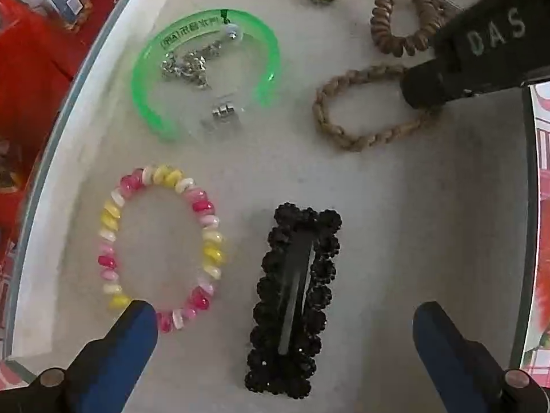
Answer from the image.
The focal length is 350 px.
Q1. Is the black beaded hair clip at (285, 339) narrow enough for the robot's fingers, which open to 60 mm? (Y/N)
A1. Y

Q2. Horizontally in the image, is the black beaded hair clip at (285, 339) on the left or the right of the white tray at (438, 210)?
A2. left

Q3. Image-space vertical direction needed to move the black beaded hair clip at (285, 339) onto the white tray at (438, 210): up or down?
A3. up

